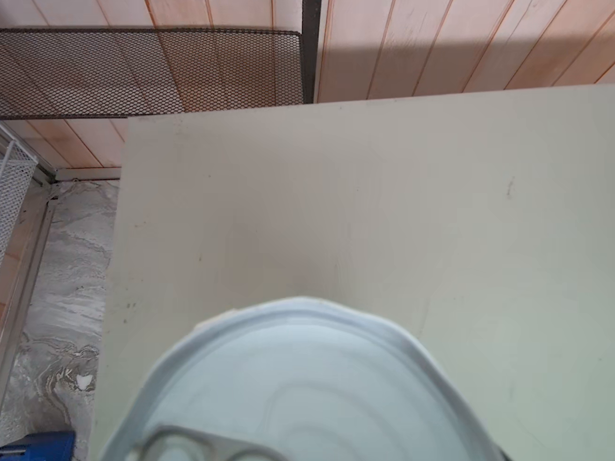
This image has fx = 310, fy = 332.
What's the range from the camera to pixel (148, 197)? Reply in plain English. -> From the lens, pixel (148, 197) is about 14.2 cm away.
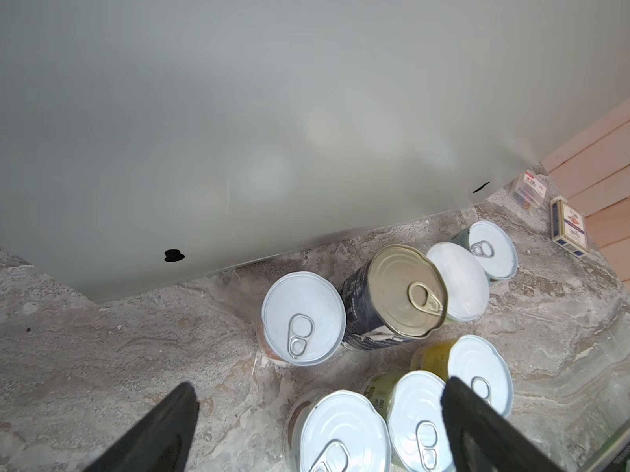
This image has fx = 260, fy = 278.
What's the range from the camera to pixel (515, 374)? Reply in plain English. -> From the lens, pixel (515, 374) is about 33.4 cm away.
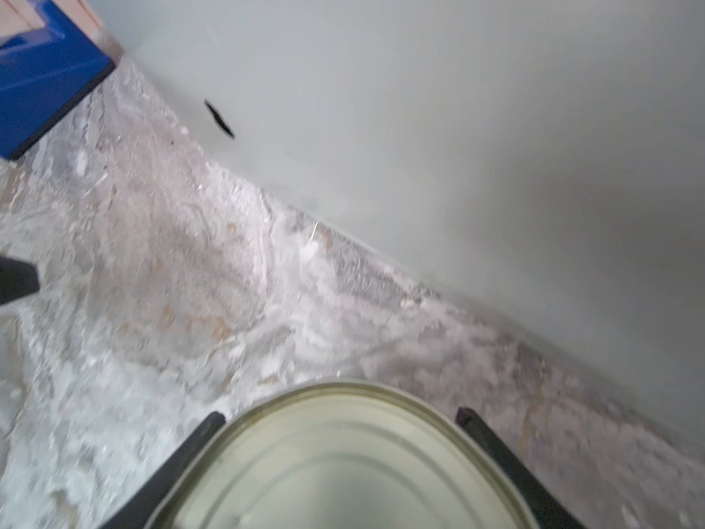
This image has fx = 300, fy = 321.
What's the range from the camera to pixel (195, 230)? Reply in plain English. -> From the lens, pixel (195, 230) is about 21.8 cm away.
